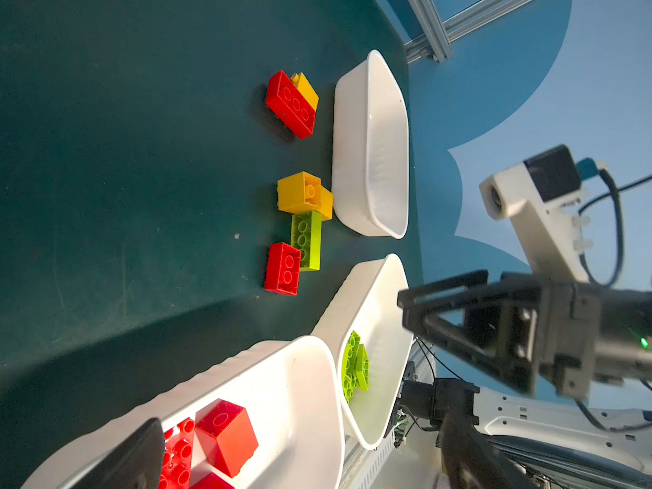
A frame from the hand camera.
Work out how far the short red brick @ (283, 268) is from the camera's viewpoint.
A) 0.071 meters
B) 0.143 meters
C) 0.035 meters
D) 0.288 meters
D) 0.288 meters
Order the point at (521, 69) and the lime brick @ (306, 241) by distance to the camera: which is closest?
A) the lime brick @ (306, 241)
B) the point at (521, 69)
A) the lime brick @ (306, 241)
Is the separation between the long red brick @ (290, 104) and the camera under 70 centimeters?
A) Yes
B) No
A) Yes
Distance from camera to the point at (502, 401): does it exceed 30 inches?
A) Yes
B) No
B) No
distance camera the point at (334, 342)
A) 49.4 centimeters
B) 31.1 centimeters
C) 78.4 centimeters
B) 31.1 centimeters
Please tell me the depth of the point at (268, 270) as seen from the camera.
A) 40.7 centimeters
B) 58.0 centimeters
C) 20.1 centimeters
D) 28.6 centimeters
D) 28.6 centimeters
